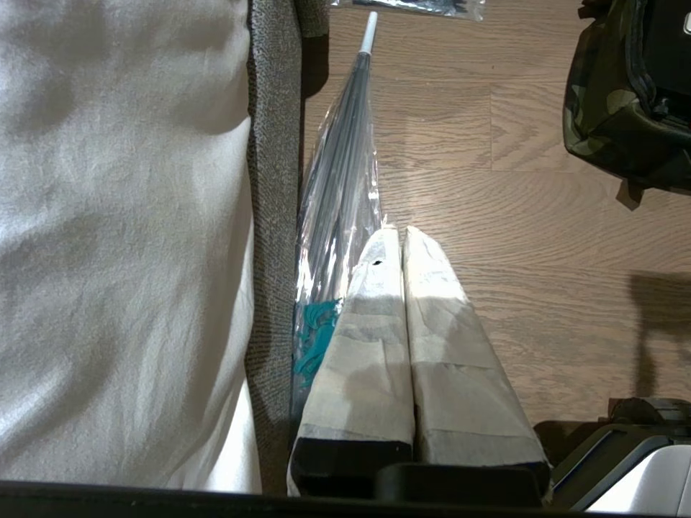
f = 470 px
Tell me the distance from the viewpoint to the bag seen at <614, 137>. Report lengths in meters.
0.564 meters.

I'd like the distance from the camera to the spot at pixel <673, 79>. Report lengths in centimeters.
49.9 centimeters.

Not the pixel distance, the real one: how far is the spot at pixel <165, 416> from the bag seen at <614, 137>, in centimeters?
59.2 centimeters.

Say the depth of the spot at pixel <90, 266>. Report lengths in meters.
0.143 meters.

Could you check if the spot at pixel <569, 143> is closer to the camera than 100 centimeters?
Yes.

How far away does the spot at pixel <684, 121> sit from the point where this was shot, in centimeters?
51.2 centimeters.

